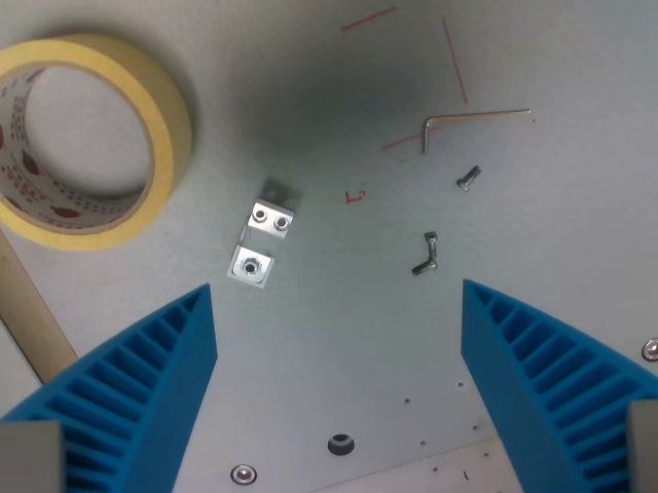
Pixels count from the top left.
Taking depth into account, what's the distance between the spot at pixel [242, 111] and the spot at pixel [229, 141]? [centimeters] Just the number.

1.8

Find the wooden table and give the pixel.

wooden table not found

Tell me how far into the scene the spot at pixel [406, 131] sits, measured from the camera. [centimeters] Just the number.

33.8

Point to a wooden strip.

[37, 317]

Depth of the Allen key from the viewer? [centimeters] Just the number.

33.6

